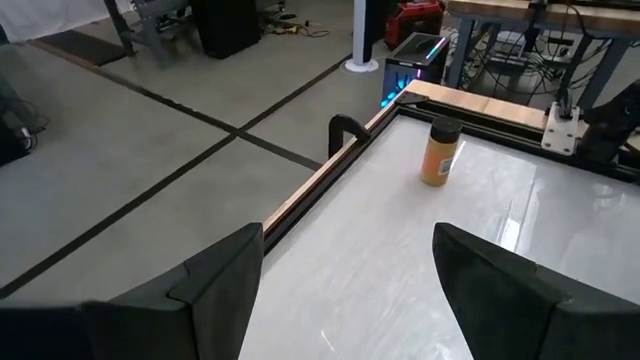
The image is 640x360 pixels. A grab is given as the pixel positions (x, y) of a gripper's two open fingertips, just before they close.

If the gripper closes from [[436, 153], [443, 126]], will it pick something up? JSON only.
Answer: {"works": true}

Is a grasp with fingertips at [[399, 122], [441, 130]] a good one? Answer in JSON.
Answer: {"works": false, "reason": "finger_hits_object"}

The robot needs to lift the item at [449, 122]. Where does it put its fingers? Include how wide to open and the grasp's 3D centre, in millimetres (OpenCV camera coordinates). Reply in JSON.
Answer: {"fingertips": [[422, 136], [464, 145]], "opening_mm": 65, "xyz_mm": [194, -68, 520]}

